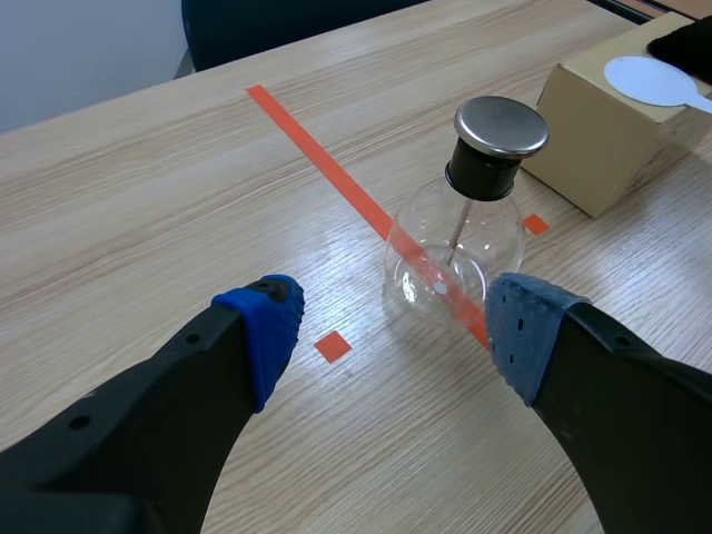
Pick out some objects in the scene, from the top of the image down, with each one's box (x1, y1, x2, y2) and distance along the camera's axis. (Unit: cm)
1. dark chair: [182, 0, 426, 71]; 53.2 cm
2. beige cardboard box: [523, 13, 712, 217]; 35.5 cm
3. white plastic spoon: [604, 56, 712, 113]; 34.3 cm
4. clear glass bottle: [385, 97, 548, 326]; 26.5 cm

